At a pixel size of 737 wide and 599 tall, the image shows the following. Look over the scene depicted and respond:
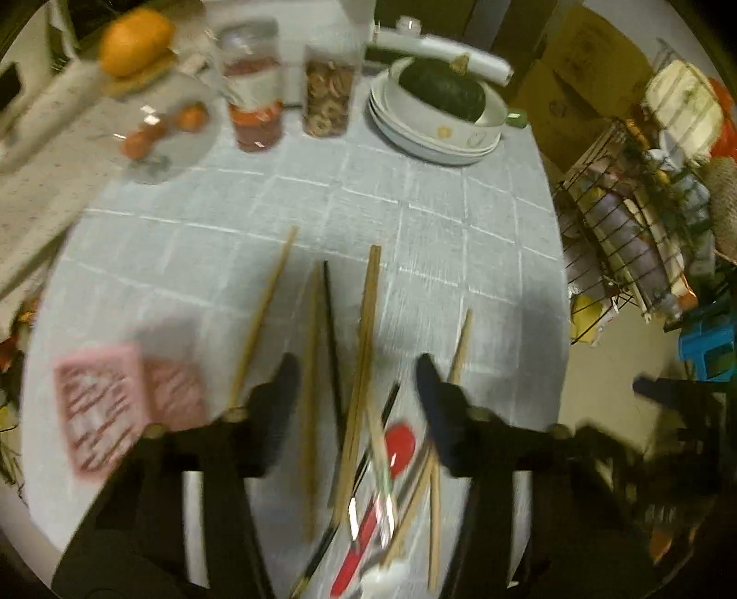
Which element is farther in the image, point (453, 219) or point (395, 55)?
point (395, 55)

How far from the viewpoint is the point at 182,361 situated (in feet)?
0.633

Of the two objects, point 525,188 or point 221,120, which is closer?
point 221,120

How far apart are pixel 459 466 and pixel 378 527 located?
0.169m

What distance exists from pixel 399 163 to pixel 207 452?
1.010 feet

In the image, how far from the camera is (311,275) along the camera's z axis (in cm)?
23.3

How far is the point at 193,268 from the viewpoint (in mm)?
220

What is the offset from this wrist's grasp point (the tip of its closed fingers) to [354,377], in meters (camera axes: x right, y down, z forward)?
(-0.001, 0.032, 0.078)

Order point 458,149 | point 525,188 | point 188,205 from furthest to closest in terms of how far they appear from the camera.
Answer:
point 525,188
point 458,149
point 188,205

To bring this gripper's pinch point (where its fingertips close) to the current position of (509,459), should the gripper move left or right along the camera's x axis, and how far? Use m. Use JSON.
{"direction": "right", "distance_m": 0.042}

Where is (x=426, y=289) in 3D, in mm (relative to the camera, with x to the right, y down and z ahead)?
(61, -1, 243)

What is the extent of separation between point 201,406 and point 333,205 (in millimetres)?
209

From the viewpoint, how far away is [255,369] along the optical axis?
202 mm

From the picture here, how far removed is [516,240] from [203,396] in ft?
1.115

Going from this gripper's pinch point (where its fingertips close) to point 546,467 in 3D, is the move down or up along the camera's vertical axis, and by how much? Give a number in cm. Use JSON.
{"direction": "down", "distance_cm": 1.8}

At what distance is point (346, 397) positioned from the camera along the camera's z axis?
0.203 metres

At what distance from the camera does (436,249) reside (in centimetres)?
25.9

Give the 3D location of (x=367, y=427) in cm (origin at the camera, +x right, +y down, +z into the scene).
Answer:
(0.9, 10.4, 19.7)

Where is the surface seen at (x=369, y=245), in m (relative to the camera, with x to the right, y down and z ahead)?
(0.012, -0.040, 0.250)

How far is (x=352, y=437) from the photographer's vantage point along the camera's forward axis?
18.8cm

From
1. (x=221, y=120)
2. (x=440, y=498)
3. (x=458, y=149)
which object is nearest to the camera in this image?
(x=440, y=498)

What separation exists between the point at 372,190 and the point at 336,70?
132 millimetres

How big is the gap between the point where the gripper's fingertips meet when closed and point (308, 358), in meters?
0.088

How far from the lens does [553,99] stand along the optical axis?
595 millimetres

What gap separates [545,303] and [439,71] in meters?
0.269

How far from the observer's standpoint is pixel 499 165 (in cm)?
31.8

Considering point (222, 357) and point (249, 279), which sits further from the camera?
point (249, 279)
